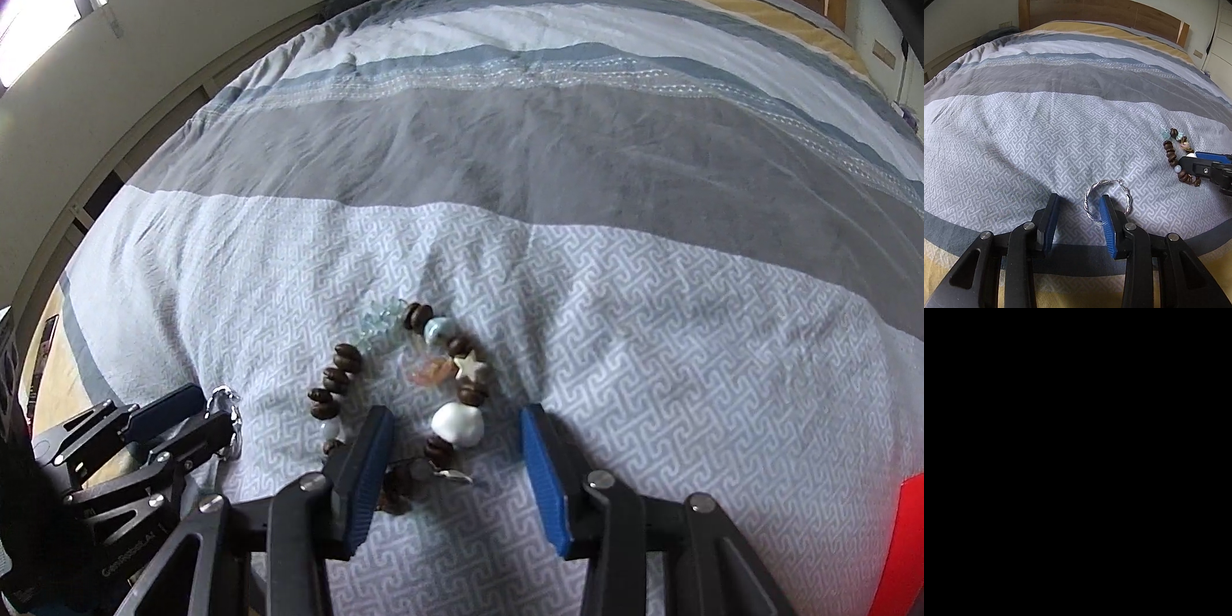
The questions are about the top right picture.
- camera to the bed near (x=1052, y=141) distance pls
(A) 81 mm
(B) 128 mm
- B
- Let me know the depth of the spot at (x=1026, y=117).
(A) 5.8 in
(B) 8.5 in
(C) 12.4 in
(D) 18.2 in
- A
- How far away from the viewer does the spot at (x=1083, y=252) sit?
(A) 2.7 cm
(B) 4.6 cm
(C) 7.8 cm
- C
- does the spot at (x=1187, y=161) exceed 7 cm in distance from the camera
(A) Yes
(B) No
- A
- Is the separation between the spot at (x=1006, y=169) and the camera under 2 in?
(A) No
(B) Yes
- A
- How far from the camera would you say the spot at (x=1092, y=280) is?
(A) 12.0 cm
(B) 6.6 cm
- B
